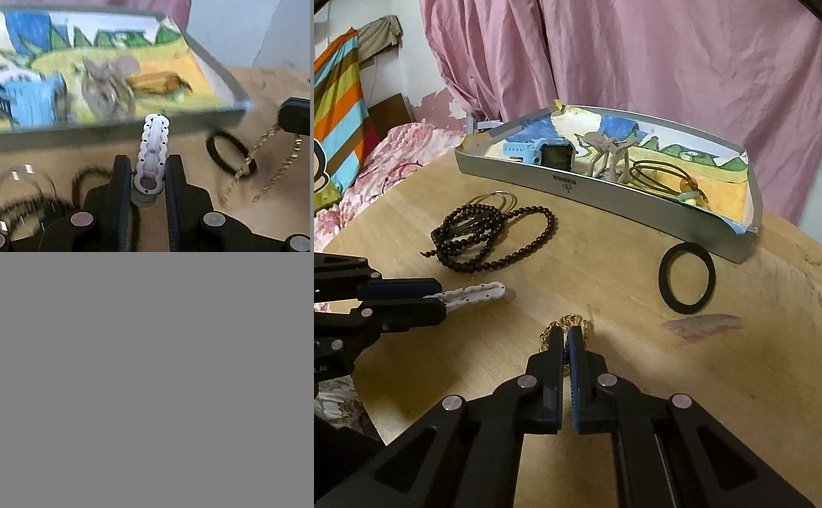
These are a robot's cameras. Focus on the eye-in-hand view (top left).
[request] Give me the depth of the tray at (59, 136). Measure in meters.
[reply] I'd say 0.211 m.
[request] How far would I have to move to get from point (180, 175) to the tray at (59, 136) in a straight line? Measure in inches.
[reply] Around 5.3 in, point to point.
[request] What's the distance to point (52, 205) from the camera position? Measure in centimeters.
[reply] 18.0 cm from the camera.
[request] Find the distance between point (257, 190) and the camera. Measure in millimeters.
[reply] The camera is 250 mm from point (257, 190).
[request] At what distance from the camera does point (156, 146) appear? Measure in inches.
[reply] 5.6 in, roughly.
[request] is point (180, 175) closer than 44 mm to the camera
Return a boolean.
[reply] False
